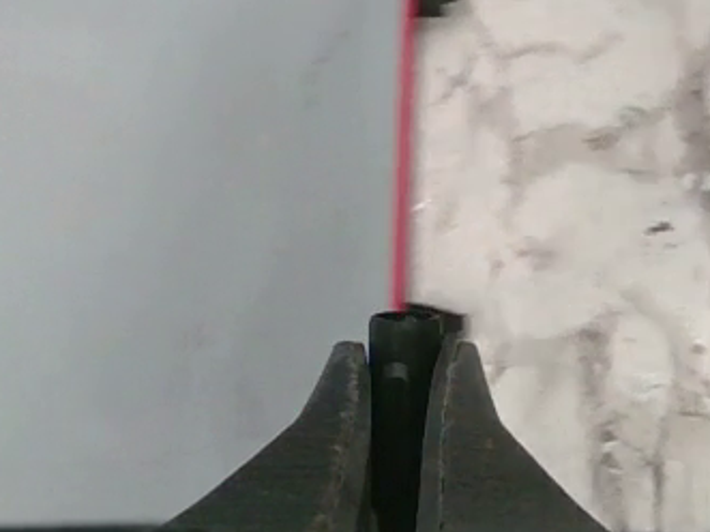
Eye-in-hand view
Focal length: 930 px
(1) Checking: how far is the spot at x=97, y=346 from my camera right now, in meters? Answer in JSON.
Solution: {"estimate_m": 0.257}
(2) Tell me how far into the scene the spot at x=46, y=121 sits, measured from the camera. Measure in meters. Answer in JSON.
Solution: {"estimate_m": 0.255}
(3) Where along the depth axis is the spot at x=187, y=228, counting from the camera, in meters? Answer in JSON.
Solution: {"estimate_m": 0.286}
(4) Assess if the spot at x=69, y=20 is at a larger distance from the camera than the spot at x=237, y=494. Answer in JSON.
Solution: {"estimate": true}
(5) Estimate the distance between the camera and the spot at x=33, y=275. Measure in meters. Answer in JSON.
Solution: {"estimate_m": 0.246}
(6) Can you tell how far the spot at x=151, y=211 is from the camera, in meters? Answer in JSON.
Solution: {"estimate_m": 0.277}
